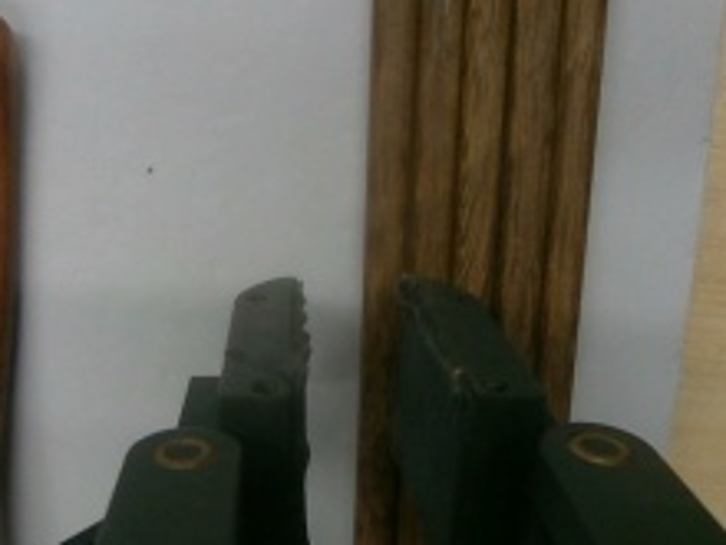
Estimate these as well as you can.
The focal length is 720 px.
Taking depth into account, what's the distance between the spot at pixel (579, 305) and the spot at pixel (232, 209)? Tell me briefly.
~0.057m
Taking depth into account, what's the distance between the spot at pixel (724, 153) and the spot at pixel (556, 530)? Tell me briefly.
~0.094m
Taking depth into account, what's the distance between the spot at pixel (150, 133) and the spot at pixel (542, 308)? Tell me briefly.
~0.069m
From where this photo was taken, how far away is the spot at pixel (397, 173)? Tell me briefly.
Close to 0.112m.
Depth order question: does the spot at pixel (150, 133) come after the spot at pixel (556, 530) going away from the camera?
yes
